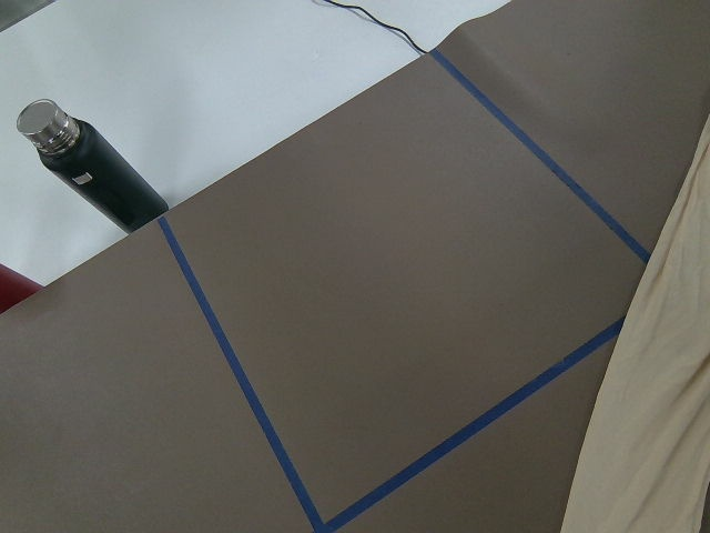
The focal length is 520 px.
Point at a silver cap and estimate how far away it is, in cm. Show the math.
Pixel: (47, 124)
Edges: (25, 106), (70, 146)
Size in the image = sqrt((70 - 25)**2 + (146 - 106)**2) = 60 px
Real size ~ 6.5 cm
Distance from the camera = focal length * real size / size in the image = 520 * 6.5 / 60 = 56.3 cm
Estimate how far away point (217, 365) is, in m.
0.539
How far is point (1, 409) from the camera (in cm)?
55.9
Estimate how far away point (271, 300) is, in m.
0.559
